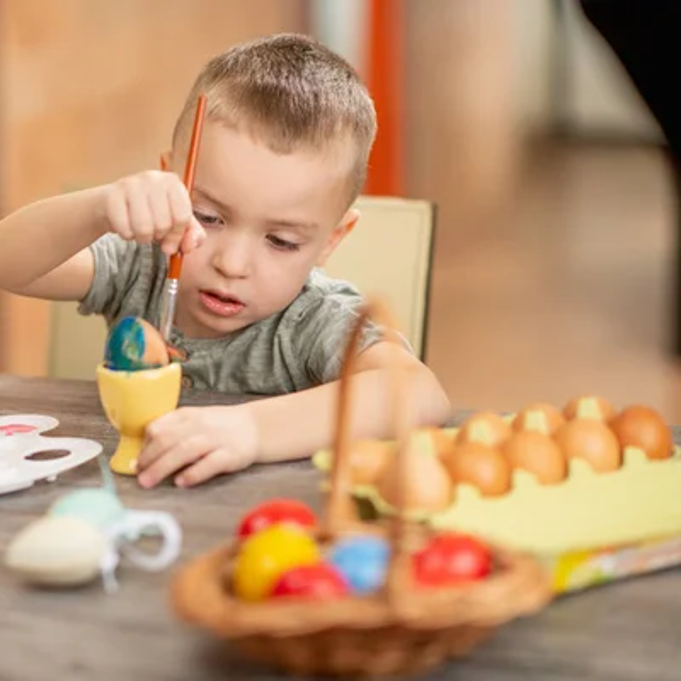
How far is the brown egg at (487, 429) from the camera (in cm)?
166.1
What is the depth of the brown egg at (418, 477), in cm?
158.0
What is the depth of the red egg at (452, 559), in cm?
145.2
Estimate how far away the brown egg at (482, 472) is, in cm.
160.1
